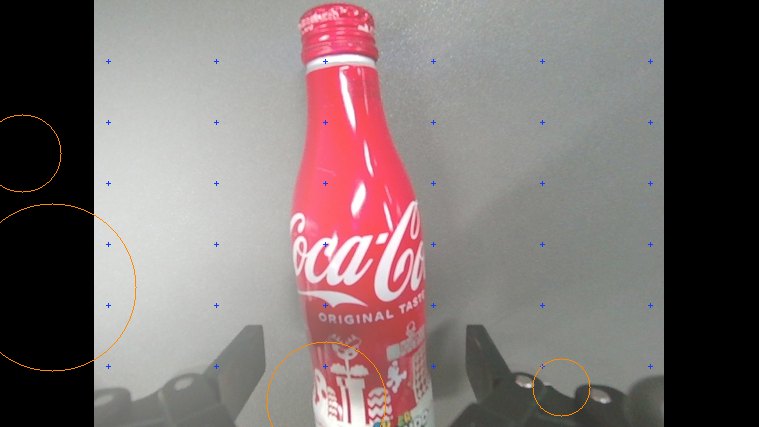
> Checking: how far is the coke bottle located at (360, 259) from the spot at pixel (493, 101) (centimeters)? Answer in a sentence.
A string stretched from the coke bottle located at (360, 259) to the spot at pixel (493, 101) would measure 10.0 cm.
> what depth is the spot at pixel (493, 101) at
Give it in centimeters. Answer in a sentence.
The distance from the camera to the spot at pixel (493, 101) is 15.9 cm.
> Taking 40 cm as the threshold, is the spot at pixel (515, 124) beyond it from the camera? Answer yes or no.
no
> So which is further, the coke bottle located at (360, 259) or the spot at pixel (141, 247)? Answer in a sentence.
Of the coke bottle located at (360, 259) and the spot at pixel (141, 247), the one sitting further away is the spot at pixel (141, 247).
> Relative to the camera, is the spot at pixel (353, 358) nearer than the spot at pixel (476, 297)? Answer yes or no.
yes
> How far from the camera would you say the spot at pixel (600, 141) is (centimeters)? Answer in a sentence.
Relative to the camera, the spot at pixel (600, 141) sits at a depth of 16.4 cm.
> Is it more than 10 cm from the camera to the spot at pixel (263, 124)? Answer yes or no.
yes
